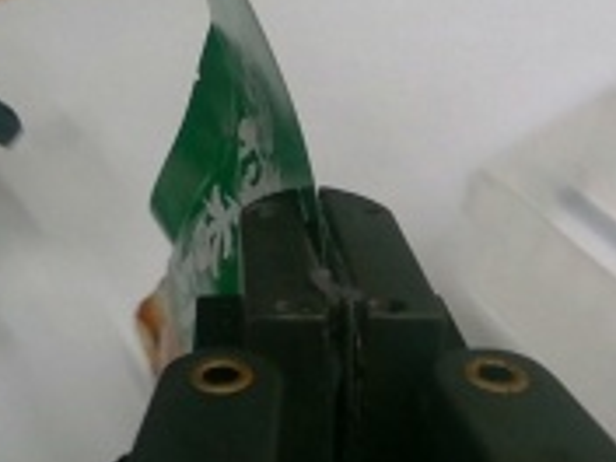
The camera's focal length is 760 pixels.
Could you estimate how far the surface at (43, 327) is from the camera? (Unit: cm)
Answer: 34.5 cm
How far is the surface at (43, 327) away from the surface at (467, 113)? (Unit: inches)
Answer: 9.7 in
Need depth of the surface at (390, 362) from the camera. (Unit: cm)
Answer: 8.0 cm
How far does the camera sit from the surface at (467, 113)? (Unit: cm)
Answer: 41.8 cm
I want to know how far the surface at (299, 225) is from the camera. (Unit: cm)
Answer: 10.5 cm
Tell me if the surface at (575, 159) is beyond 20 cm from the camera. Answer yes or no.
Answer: yes
